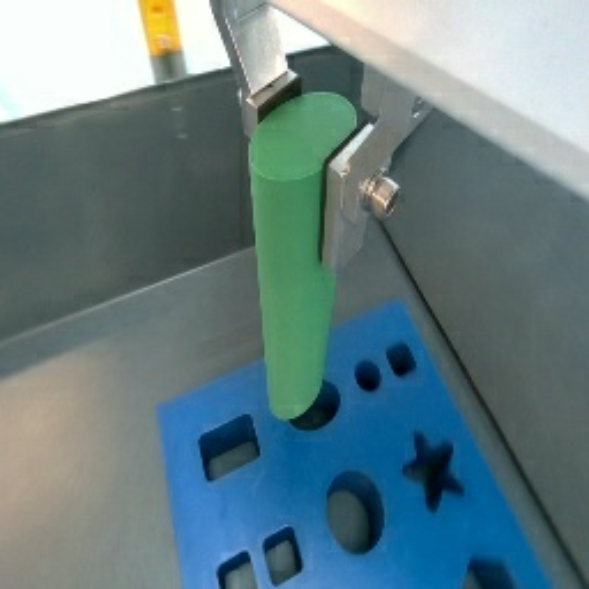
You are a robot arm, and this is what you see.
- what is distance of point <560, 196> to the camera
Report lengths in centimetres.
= 31.7
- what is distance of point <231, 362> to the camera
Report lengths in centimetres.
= 36.2
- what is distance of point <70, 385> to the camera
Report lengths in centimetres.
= 34.6
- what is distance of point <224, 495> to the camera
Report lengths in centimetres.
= 26.0
